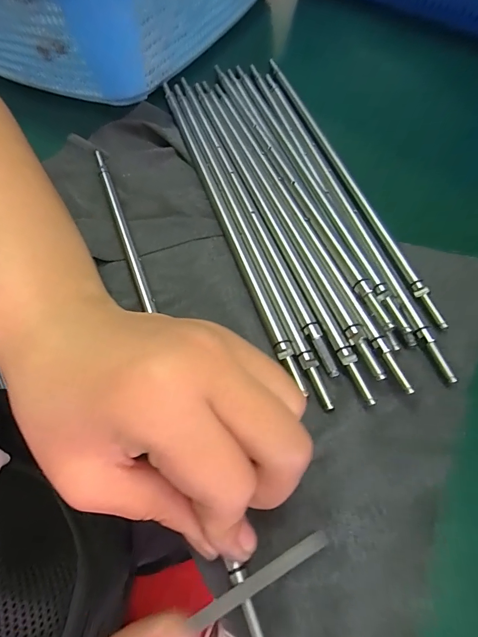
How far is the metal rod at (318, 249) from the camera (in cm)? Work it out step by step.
Edge pixels: (217, 67), (404, 391)
Actual size ≈ 23.5 cm
Apparent size = sqrt((404 - 217)^2 + (391 - 67)^2) = 374 px
Focal length ≈ 350 px
Depth = focal length * actual size / apparent size = 350 * 23.5 / 374 = 22.0 cm
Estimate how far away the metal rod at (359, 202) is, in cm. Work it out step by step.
Edge pixels: (267, 84), (455, 379)
Actual size ≈ 21.8 cm
Apparent size = sqrt((455 - 267)^2 + (379 - 84)^2) = 350 px
Depth = focal length * actual size / apparent size = 350 * 21.8 / 350 = 21.8 cm
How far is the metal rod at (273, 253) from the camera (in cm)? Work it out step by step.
Edge pixels: (198, 96), (375, 405)
Actual size ≈ 21.6 cm
Apparent size = sqrt((375 - 198)^2 + (405 - 96)^2) = 356 px
Depth = focal length * actual size / apparent size = 350 * 21.6 / 356 = 21.2 cm
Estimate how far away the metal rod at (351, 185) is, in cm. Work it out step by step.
Edge pixels: (269, 67), (446, 328)
Actual size ≈ 20.7 cm
Apparent size = sqrt((446 - 269)^2 + (328 - 67)^2) = 315 px
Depth = focal length * actual size / apparent size = 350 * 20.7 / 315 = 23.0 cm
